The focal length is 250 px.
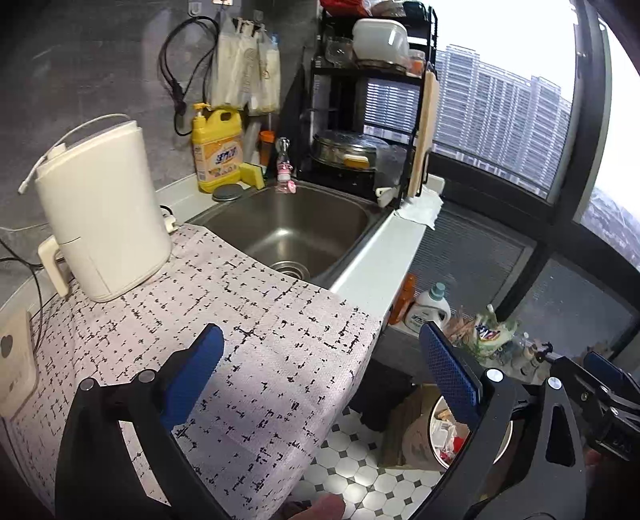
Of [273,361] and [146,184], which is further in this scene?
[146,184]

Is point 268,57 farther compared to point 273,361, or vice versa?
point 268,57

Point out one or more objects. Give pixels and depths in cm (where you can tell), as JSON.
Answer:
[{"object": "tabletop", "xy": [248, 320], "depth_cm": 31.4}, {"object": "white jug", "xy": [102, 211]}]

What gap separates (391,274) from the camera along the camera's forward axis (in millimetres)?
406

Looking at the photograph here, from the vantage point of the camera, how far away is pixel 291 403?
0.232 m

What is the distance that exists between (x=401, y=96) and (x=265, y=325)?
2.542 ft

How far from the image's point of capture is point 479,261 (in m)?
0.759

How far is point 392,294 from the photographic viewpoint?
14.59 inches

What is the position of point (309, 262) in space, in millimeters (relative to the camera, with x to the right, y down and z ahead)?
(-30, 17, 679)

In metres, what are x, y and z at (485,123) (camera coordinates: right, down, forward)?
(0.504, -0.406, 0.547)

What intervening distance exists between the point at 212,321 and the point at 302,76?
0.676 meters

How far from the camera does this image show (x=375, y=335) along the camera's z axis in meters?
0.318

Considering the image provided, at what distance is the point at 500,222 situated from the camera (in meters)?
0.629

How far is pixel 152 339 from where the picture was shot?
270 millimetres

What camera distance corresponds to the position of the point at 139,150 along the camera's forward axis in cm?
26.5

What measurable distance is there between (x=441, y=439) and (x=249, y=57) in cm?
118.1

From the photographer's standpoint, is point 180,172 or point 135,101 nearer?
point 135,101

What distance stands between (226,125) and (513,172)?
33.70 inches
